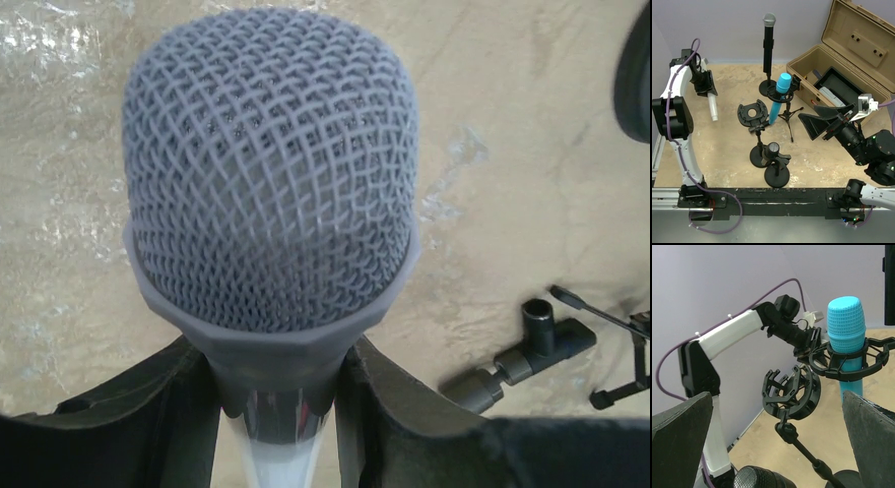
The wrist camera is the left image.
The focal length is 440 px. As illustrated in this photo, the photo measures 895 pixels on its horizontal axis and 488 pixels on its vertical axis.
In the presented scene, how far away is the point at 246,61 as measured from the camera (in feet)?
0.216

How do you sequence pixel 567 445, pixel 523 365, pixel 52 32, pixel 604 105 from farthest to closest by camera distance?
pixel 523 365 > pixel 604 105 > pixel 52 32 > pixel 567 445

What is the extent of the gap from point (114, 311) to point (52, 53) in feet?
0.403

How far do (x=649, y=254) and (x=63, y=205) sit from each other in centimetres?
41.4

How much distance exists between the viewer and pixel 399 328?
0.300m

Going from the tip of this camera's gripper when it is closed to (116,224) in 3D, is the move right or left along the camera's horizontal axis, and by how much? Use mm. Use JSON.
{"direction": "left", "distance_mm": 82}

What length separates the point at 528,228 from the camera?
0.970 ft

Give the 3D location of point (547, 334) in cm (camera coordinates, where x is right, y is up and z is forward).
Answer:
(16.4, -6.7, 32.8)

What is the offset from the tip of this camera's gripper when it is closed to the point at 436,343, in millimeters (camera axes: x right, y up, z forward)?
(96, -47, 174)

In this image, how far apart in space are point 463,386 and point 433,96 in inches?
8.69

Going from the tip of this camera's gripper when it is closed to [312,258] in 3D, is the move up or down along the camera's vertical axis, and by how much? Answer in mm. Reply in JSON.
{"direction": "up", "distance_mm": 23}

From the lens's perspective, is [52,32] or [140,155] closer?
[140,155]

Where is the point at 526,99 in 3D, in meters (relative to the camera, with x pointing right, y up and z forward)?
(0.110, 0.079, 0.243)

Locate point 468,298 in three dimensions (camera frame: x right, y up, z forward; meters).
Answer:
(0.100, -0.038, 0.310)

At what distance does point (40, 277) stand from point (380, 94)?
0.641 feet

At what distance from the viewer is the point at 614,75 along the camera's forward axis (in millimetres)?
256

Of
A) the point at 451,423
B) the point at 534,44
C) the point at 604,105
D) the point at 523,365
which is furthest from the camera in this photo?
the point at 523,365

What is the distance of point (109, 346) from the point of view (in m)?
0.229

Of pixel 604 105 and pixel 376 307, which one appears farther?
pixel 604 105

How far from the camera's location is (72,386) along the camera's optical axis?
232mm

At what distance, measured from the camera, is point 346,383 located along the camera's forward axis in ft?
0.312

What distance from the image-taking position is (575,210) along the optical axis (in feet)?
0.990

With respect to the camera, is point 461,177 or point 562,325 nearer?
point 461,177

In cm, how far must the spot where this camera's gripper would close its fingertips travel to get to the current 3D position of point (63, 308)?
13.0

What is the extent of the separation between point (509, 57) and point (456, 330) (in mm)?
185

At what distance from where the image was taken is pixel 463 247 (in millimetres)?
283

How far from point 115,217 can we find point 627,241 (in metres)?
0.356
